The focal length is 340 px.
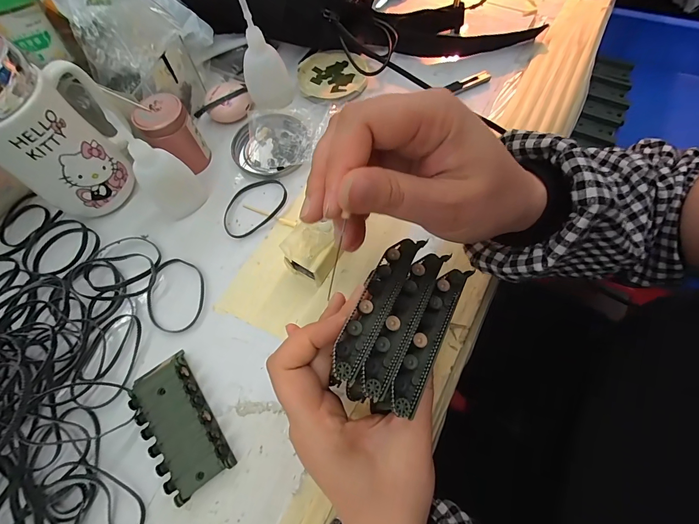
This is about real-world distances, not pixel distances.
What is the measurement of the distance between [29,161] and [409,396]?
0.32 meters

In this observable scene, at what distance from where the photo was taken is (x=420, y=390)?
174 mm

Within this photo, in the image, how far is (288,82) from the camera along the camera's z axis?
0.36m

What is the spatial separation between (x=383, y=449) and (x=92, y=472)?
0.21 metres

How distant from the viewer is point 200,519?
229 mm

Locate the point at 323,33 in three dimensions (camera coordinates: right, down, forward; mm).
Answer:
(-29, -257, 381)

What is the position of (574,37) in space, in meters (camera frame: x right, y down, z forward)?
(0.258, -0.258, 0.389)

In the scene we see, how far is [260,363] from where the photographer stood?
0.886 feet

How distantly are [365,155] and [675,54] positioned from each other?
0.74 m

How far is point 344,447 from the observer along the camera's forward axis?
16.7 centimetres

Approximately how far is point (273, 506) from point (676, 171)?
383 millimetres

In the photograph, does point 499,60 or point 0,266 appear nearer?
point 0,266

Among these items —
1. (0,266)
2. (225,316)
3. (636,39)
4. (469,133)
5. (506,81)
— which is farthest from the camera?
(636,39)

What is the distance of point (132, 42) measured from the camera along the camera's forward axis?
13.17 inches

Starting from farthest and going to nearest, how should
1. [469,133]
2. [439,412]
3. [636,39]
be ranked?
[636,39]
[439,412]
[469,133]

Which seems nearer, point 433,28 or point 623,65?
point 433,28

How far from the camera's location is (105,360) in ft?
0.90

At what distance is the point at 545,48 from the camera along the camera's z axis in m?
0.39

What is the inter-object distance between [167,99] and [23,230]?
195 mm

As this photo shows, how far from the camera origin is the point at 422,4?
0.45m

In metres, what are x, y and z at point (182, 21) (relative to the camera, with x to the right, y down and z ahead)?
(-0.181, -0.261, 0.368)

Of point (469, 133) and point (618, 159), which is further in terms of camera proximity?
point (618, 159)

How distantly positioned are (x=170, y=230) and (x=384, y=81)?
0.921ft
